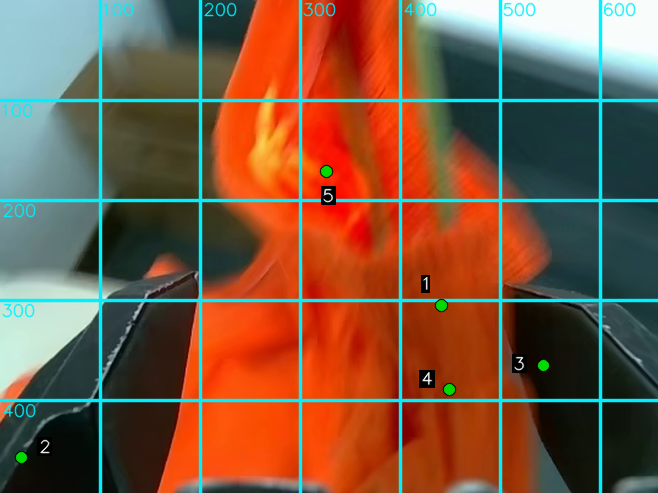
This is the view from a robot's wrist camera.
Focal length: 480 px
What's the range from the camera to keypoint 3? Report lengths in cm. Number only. 8.5
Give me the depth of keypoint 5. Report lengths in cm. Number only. 12.6
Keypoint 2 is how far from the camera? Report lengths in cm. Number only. 5.3
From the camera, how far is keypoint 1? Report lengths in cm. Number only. 8.9
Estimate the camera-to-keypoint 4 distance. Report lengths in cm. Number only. 8.8
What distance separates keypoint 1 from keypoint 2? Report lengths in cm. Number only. 6.8
